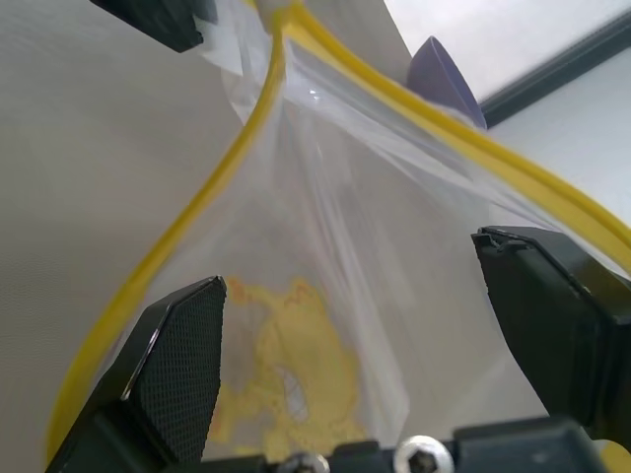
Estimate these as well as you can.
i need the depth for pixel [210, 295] 10.1 cm
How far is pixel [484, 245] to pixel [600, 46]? 82.3 cm
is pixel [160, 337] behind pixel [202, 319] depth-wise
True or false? false
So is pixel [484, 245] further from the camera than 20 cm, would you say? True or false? false
